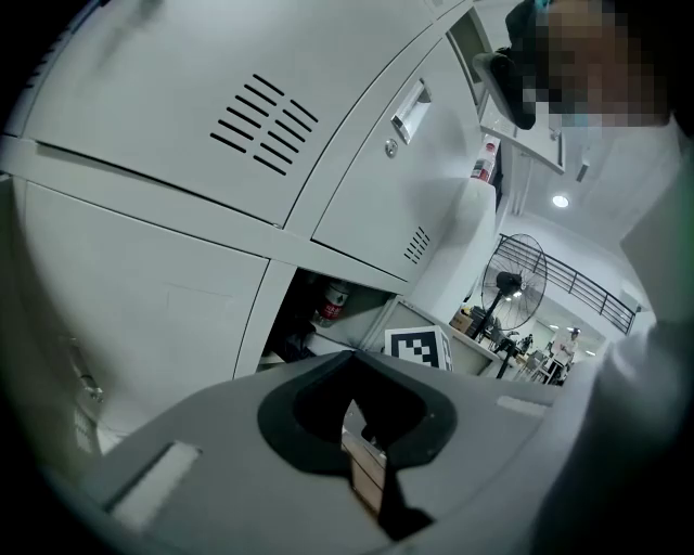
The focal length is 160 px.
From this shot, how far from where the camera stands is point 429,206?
10.25 inches

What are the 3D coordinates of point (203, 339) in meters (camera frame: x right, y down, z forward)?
(-0.152, 0.066, 0.131)

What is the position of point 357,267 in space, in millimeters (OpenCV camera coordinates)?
(11, -13, 221)

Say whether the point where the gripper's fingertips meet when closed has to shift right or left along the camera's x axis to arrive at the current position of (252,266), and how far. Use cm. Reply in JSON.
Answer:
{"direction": "left", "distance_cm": 9.6}

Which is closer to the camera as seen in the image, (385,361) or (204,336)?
(385,361)

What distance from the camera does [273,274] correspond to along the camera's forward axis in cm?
15.4

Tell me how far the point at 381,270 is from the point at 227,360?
250mm

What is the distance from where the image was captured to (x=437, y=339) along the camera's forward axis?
0.16m

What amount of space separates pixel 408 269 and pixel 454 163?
0.23 meters

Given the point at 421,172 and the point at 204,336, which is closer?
the point at 204,336

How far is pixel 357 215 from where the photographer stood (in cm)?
18.1

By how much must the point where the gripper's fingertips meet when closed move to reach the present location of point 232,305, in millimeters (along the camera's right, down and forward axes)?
(-122, -26, 29)

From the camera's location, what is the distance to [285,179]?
0.389 ft

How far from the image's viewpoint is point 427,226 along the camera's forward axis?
28.3 cm

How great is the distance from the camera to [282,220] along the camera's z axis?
13.5 centimetres

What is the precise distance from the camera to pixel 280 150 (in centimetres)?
10.4

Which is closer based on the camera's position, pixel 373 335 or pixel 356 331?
pixel 373 335

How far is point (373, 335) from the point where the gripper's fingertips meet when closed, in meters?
0.27

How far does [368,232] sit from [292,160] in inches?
4.73

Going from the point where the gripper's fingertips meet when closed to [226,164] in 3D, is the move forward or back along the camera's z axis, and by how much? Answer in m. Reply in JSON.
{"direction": "back", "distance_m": 0.023}

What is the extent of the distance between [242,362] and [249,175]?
0.21 meters

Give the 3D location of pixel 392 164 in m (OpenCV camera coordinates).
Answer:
(0.052, -0.136, 0.172)

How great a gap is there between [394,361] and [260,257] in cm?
13.6

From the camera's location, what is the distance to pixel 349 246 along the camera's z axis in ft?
0.64

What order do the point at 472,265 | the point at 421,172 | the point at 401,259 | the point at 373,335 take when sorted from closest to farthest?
1. the point at 421,172
2. the point at 401,259
3. the point at 373,335
4. the point at 472,265

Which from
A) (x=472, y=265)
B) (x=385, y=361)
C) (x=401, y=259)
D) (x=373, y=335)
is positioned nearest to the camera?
(x=385, y=361)

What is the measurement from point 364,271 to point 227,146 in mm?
207
